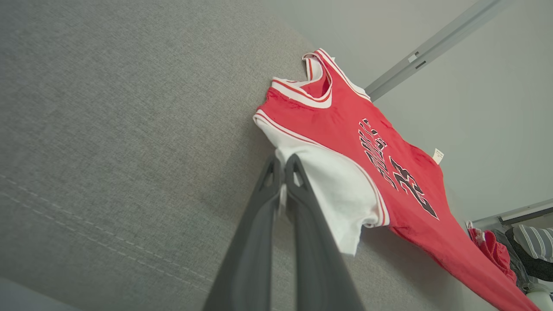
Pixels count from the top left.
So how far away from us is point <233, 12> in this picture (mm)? About 292mm.
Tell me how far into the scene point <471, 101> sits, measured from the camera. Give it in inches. About 29.5in.
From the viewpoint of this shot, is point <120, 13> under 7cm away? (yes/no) No.
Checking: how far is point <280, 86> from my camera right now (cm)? About 24.6cm.
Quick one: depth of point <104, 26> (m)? About 0.163m.
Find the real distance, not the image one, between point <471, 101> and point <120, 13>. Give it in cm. About 102.9cm.
